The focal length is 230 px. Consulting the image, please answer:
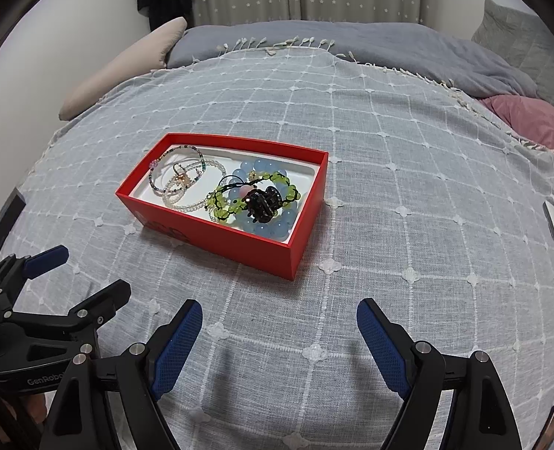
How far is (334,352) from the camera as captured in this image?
0.462ft

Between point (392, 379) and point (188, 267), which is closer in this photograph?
point (392, 379)

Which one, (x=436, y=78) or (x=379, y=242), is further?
(x=436, y=78)

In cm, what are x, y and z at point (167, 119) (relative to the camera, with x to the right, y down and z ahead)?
(-20.8, -20.5, 36.8)

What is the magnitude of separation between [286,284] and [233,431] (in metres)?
0.125

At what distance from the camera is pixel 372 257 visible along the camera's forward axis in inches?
7.11

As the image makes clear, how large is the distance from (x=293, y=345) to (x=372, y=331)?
71 mm

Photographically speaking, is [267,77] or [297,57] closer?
[267,77]

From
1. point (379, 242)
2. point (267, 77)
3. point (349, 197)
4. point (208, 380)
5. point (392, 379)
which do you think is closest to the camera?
point (392, 379)

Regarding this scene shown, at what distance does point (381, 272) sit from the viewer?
172mm

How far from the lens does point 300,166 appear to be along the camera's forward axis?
18.7 cm

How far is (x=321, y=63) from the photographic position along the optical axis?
0.495 meters

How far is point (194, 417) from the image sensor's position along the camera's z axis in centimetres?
11.6

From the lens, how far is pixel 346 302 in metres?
0.161

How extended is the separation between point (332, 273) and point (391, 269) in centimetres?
5.3

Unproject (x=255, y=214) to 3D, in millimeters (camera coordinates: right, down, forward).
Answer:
(-14, -7, 151)

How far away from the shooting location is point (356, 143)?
273mm

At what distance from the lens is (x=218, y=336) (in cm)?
15.4

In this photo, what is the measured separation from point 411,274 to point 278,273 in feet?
0.373

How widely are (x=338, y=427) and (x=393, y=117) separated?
1.345 ft

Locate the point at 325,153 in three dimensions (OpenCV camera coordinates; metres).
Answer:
(0.039, -0.058, 0.174)

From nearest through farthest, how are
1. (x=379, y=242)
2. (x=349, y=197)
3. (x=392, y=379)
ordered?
(x=392, y=379) → (x=379, y=242) → (x=349, y=197)

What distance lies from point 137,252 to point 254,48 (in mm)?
689
